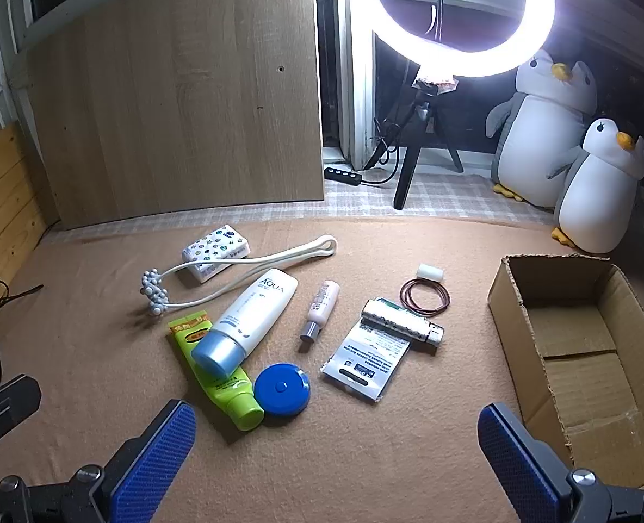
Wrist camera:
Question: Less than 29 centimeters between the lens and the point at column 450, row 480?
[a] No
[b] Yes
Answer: b

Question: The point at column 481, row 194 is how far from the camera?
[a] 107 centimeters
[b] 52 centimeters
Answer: b

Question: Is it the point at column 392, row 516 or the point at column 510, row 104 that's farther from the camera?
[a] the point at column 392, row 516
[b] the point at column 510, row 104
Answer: b

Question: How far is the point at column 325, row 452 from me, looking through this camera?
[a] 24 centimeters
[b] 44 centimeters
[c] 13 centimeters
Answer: a

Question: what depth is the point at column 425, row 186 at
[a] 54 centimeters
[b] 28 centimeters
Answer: a

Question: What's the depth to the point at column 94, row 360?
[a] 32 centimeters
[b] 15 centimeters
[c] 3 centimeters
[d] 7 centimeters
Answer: a

